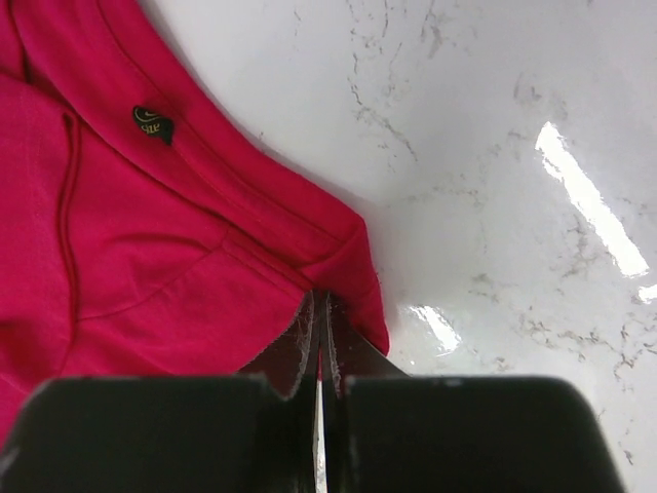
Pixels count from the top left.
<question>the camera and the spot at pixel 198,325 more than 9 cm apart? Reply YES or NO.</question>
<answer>YES</answer>
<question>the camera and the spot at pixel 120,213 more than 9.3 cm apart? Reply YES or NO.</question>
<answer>YES</answer>
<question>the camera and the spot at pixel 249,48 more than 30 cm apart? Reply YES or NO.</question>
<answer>NO</answer>
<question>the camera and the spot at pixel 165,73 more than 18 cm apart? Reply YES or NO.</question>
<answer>NO</answer>
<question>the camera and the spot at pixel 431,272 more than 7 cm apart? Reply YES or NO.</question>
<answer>YES</answer>
